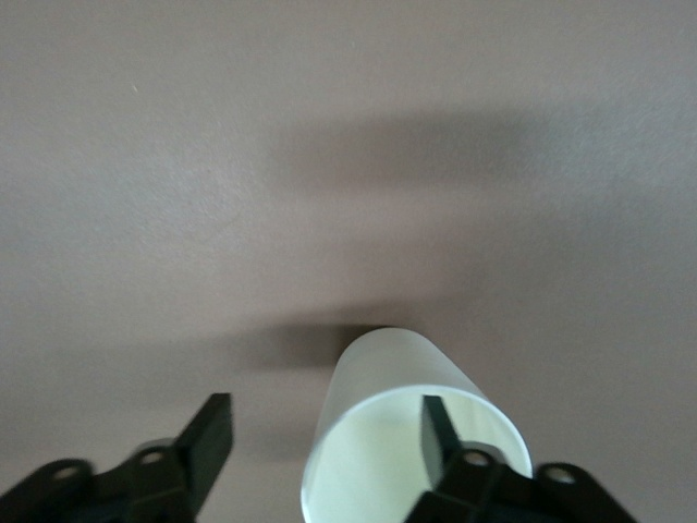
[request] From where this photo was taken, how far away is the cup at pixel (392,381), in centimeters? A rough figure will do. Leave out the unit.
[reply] 14
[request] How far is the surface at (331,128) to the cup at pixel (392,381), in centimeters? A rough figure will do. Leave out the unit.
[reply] 12
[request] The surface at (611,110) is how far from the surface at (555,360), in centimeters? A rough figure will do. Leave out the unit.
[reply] 13
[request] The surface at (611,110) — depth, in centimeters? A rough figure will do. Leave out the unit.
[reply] 20
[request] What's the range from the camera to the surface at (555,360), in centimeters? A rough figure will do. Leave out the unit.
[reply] 22
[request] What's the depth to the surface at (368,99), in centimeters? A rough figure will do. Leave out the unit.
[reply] 19
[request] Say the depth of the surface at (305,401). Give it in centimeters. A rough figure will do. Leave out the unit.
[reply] 22
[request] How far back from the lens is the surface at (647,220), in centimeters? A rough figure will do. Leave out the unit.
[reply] 21
